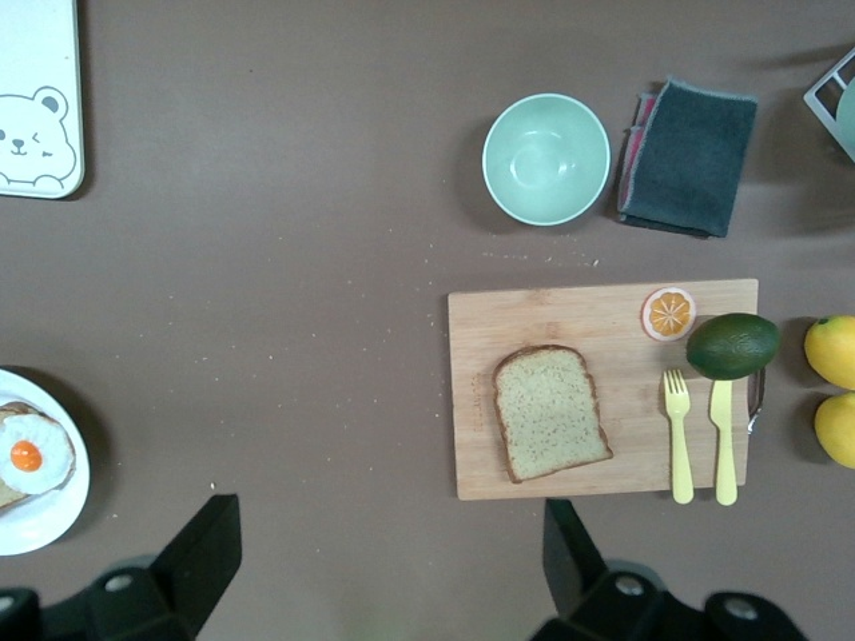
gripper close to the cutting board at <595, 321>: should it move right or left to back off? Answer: left
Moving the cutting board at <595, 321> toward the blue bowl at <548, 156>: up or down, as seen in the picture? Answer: up
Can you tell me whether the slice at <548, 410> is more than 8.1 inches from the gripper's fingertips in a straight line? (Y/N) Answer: Y.
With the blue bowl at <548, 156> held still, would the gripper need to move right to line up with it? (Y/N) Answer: Y.
